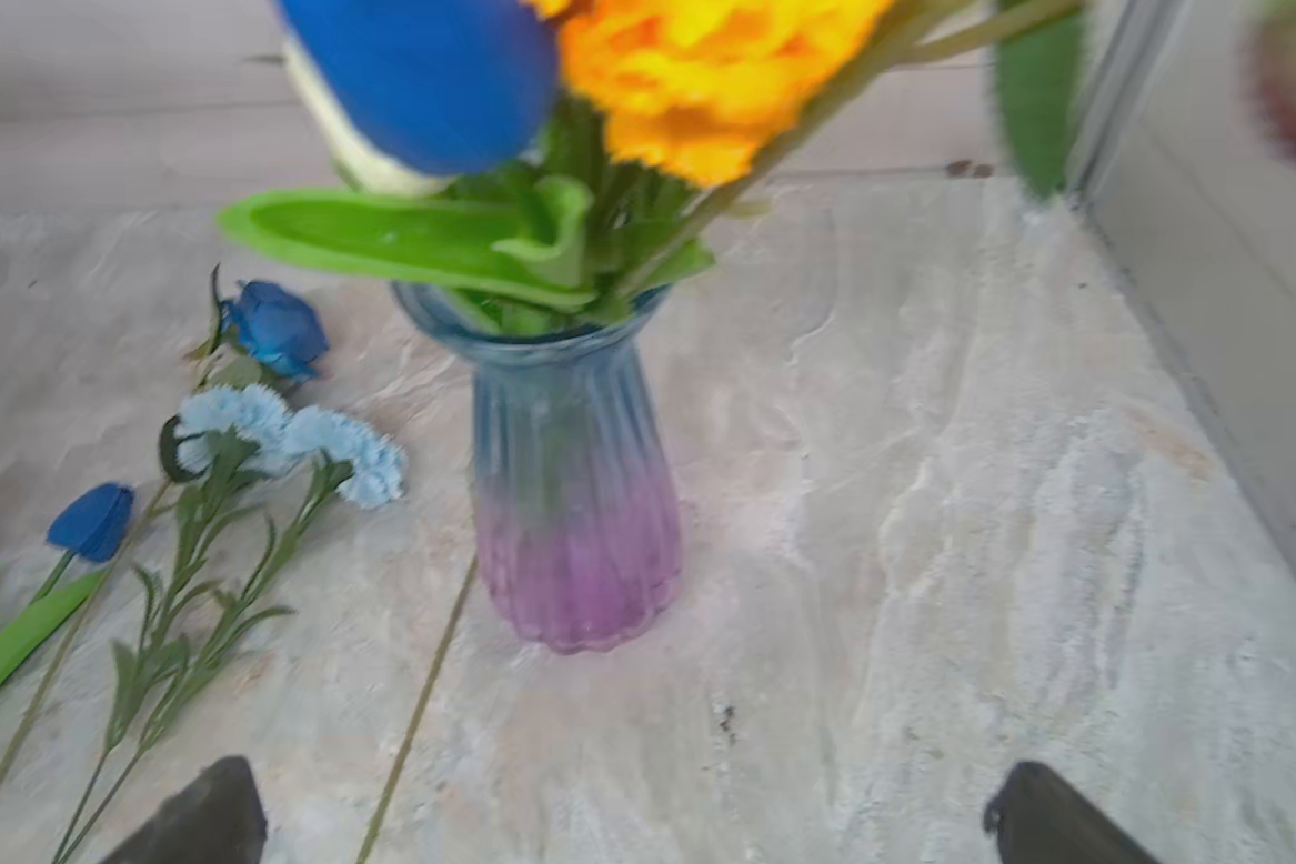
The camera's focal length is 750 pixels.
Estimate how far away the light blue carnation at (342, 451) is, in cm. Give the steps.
Actual size ≈ 7.6 cm
Opposite edges: (291, 416), (403, 493)
Apparent size = √((403 − 291)² + (493 − 416)²) = 136 px
Depth = focal length × actual size / apparent size = 750 × 7.6 / 136 = 41.9 cm
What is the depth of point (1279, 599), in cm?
38.4
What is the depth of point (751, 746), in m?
0.352
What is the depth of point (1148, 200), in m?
0.576
